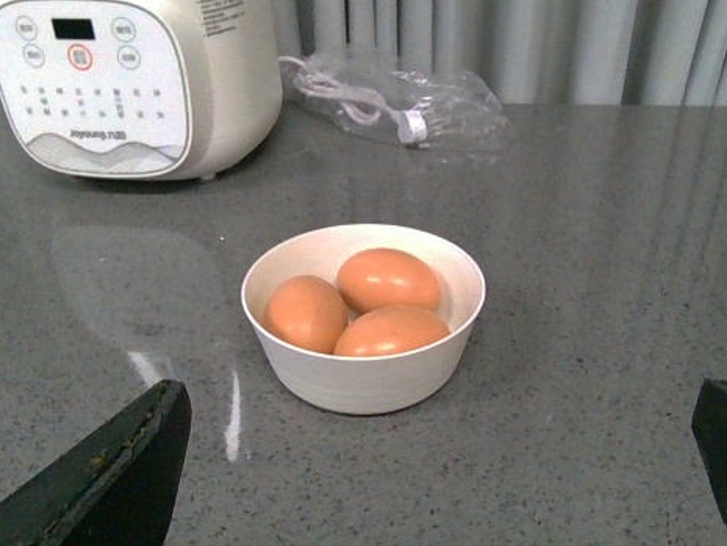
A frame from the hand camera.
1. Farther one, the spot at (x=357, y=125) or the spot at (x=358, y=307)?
The spot at (x=357, y=125).
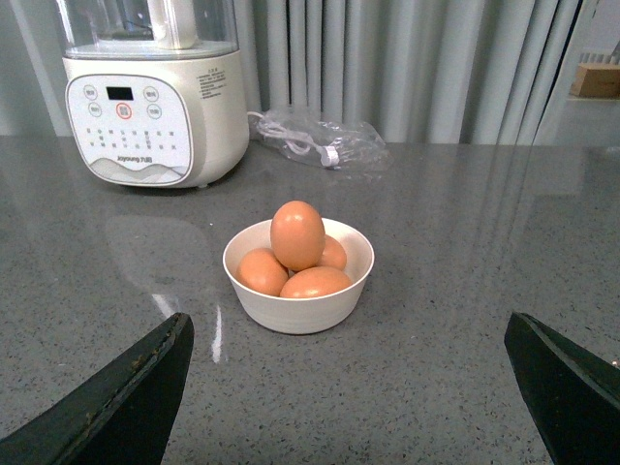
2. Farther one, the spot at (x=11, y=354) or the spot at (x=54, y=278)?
The spot at (x=54, y=278).
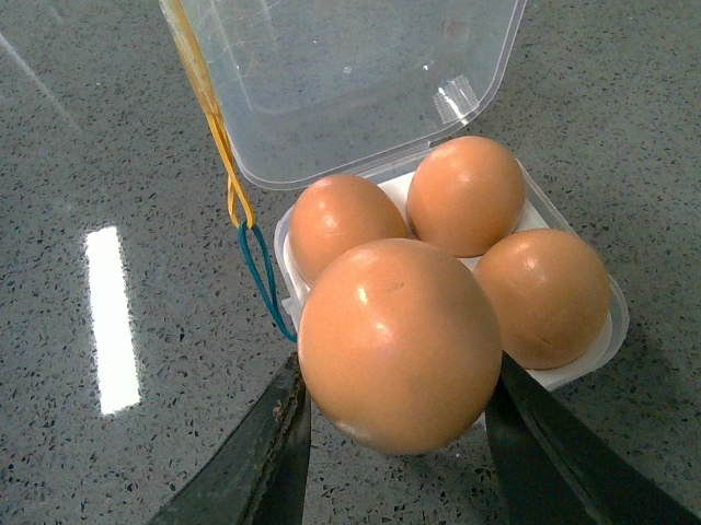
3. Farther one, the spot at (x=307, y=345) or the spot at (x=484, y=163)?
The spot at (x=484, y=163).
